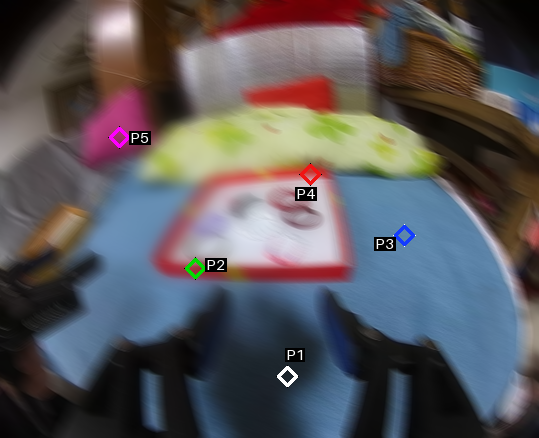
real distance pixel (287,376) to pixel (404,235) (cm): 26.5
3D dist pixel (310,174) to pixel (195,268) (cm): 30.4
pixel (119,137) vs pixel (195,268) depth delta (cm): 38.3
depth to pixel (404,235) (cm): 28.3
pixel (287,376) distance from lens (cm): 16.4
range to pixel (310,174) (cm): 42.6
